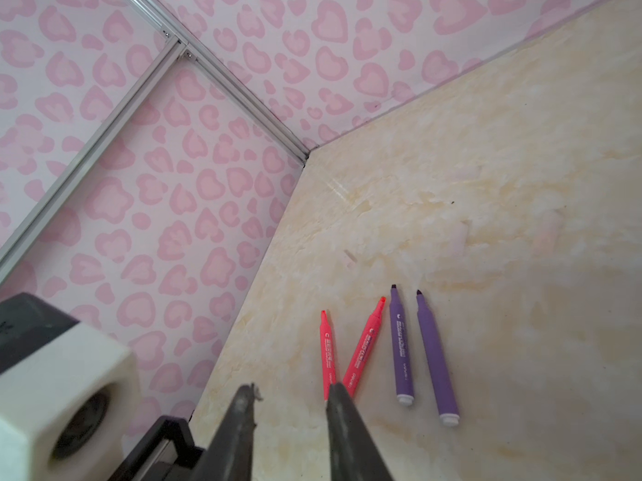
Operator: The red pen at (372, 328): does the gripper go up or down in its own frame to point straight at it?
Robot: down
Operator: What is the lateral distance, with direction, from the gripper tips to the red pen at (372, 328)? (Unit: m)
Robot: right by 0.101 meters
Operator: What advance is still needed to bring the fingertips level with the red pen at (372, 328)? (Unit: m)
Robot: ~0.209 meters
